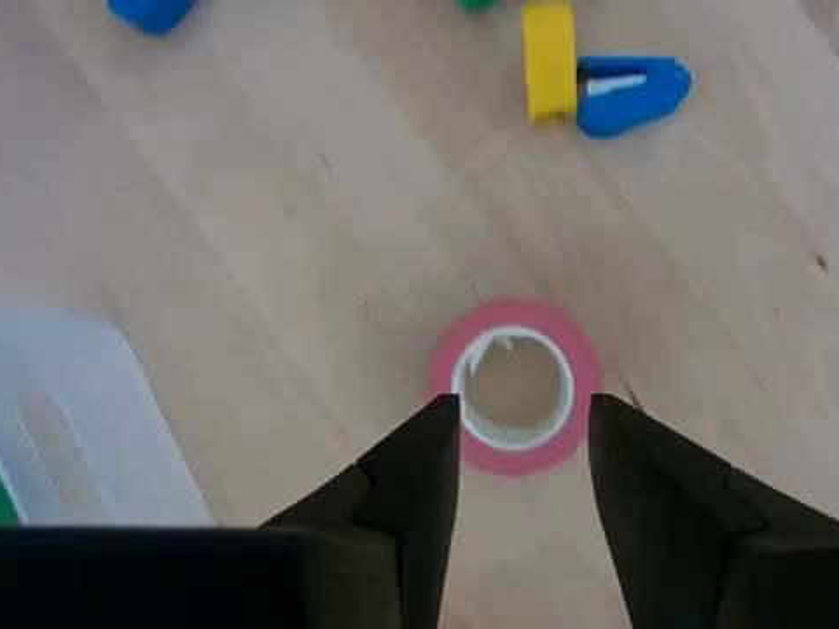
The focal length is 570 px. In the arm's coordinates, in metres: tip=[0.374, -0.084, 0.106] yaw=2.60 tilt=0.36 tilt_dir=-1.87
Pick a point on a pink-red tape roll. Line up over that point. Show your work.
Pink-red tape roll: at (509, 317)
Where the gripper would land: (523, 371)
Error right in the picture: about -0.005 m
Error up in the picture: about 0.020 m
Picture right, in the arm's axes = (cos(yaw), sin(yaw)) = (cos(2.60), sin(2.60)) = (-0.857, 0.516)
Picture up, in the arm's axes = (-sin(yaw), cos(yaw)) = (-0.516, -0.857)
Move = error right * picture right + error up * picture up = -0.005 * (-0.857, 0.516) + 0.020 * (-0.516, -0.857) = (-0.006, -0.020) m
Goal = tip + move = (0.374, -0.084) + (-0.006, -0.020) = (0.368, -0.104) m
Distance to move = sqrt((-0.006)^2 + (-0.020)^2) = 0.021 m
Lined up before the move (within 0.02 m)? 0.021 >= 0.02, so no
